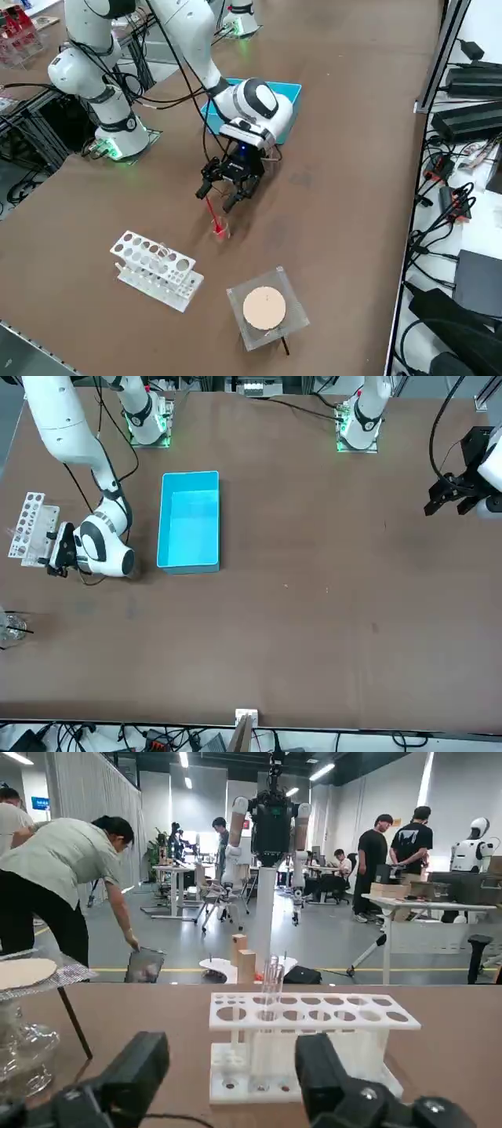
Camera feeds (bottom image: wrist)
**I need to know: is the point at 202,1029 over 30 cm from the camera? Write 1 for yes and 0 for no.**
1

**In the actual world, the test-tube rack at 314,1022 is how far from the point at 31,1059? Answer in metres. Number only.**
0.291

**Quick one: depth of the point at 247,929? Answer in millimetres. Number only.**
4198

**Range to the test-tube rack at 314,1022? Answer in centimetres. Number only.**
30.6

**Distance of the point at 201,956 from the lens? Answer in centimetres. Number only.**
301.0

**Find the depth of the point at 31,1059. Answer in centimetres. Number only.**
30.7

